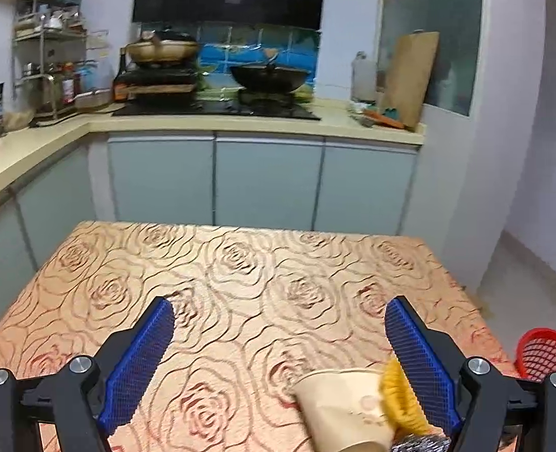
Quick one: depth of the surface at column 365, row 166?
It's 108.9 cm away.
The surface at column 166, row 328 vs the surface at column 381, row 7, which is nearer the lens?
Going with the surface at column 166, row 328.
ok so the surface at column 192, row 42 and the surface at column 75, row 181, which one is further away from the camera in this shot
The surface at column 192, row 42 is farther.
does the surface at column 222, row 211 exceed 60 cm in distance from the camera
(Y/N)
Y
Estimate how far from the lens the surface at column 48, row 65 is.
Somewhere near 84.7 cm.
